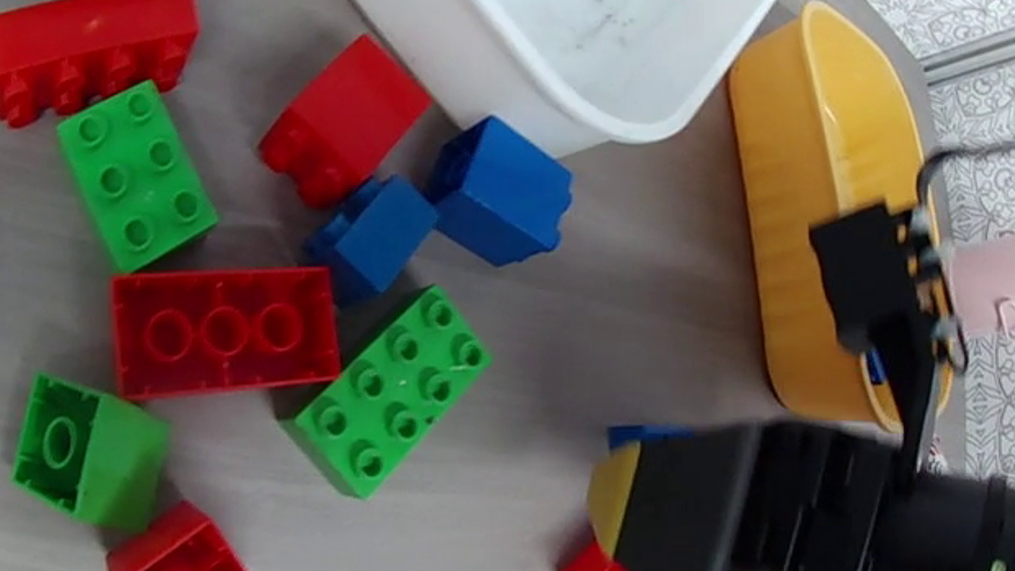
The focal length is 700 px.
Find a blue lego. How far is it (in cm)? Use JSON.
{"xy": [500, 192], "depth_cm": 22.1}
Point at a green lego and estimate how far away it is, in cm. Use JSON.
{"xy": [149, 205], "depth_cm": 16.2}
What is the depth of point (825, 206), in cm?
30.8
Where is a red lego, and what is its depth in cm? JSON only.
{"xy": [63, 53], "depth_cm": 13.6}
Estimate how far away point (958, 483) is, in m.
0.173
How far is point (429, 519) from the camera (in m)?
0.224
